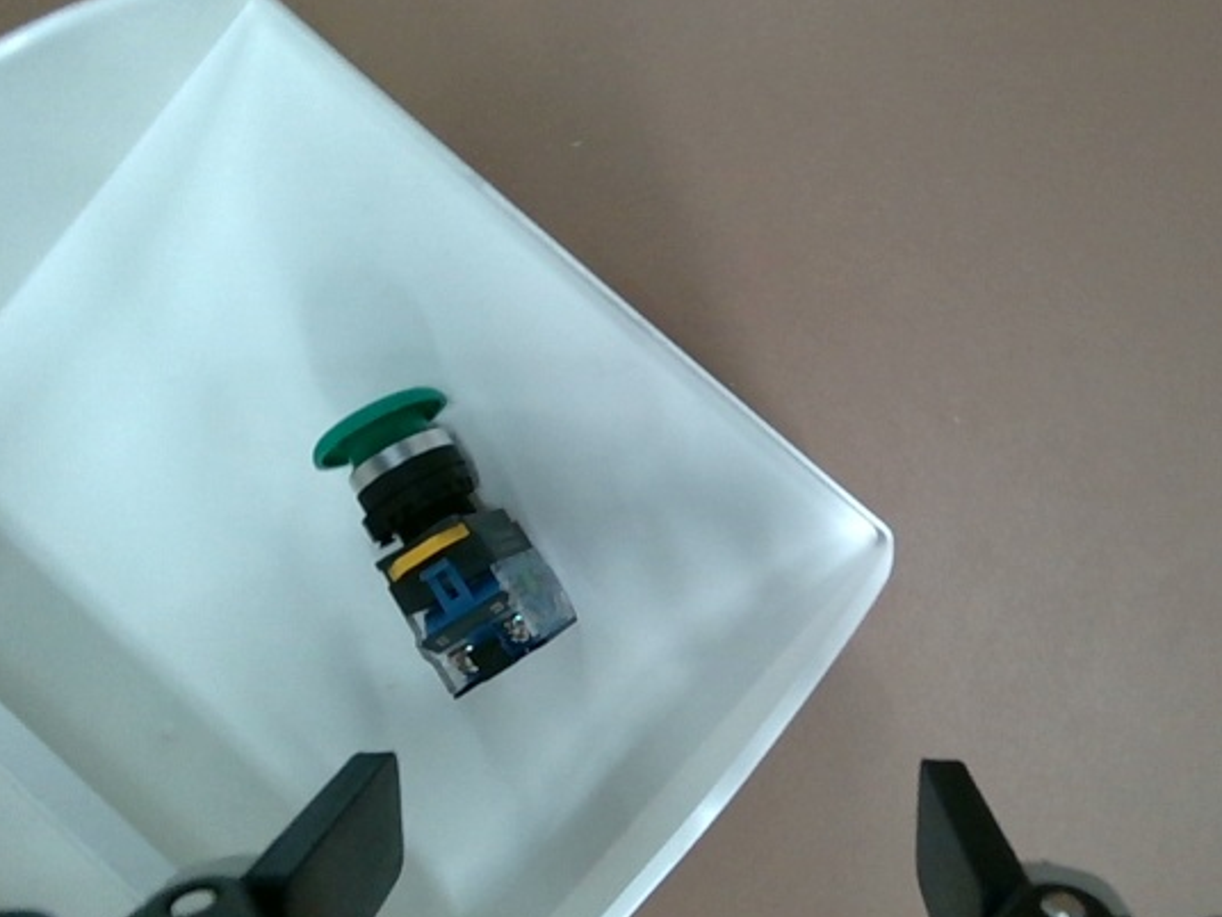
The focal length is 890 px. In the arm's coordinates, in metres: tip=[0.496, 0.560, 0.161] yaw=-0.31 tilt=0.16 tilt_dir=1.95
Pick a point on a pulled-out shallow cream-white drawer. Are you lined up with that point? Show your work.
Pulled-out shallow cream-white drawer: pixel (746, 660)
Going straight down, the gripper lands at: (719, 667)
Offset right in the picture: about 0.008 m
Offset up in the picture: about 0.002 m
Picture right, in the arm's axes = (cos(yaw), sin(yaw)) = (cos(-0.31), sin(-0.31)) = (0.952, -0.305)
Picture up, in the arm's axes = (-sin(yaw), cos(yaw)) = (0.305, 0.952)
Move = offset right * picture right + offset up * picture up = 0.008 * (0.952, -0.305) + 0.002 * (0.305, 0.952) = (0.008, -0.001) m
Target = tip + move = (0.496, 0.560) + (0.008, -0.001) = (0.504, 0.559) m
Distance to move = sqrt(0.008^2 + (-0.001)^2) = 0.008 m
Lined up (within 0.02 m)? 0.008 < 0.02, so yes
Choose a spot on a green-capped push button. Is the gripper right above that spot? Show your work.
Green-capped push button: pixel (438, 544)
Going straight down, the gripper lands at: (719, 667)
Offset right in the picture: about -0.069 m
Offset up in the picture: about 0.040 m
Picture right, in the arm's axes = (cos(yaw), sin(yaw)) = (cos(-0.31), sin(-0.31)) = (0.952, -0.305)
Picture up, in the arm's axes = (-sin(yaw), cos(yaw)) = (0.305, 0.952)
Move = offset right * picture right + offset up * picture up = -0.069 * (0.952, -0.305) + 0.040 * (0.305, 0.952) = (-0.053, 0.059) m
Target = tip + move = (0.496, 0.560) + (-0.053, 0.059) = (0.443, 0.619) m
Distance to move = sqrt((-0.053)^2 + 0.059^2) = 0.079 m
Lined up (within 0.02 m)? 0.079 >= 0.02, so no
